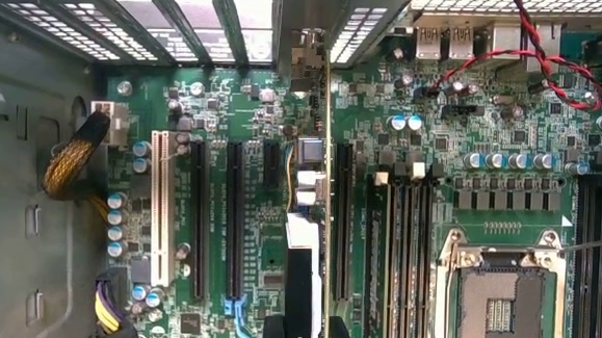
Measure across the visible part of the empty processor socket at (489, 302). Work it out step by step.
Real span: about 7.7 cm
Edge pixels: (434, 302), (562, 304)
Span in the image = sqrt((562 - 434)^2 + (304 - 302)^2) = 128 px
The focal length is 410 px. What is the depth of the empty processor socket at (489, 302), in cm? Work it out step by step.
Distance = focal length * real span / span in the image = 410 * 7.7 / 128 = 24.7 cm
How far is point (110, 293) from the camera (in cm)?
21.0
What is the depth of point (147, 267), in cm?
23.5
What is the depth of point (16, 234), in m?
0.167
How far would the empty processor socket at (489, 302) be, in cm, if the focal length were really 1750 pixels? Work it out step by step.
Distance = focal length * real span / span in the image = 1750 * 7.7 / 128 = 105.3 cm
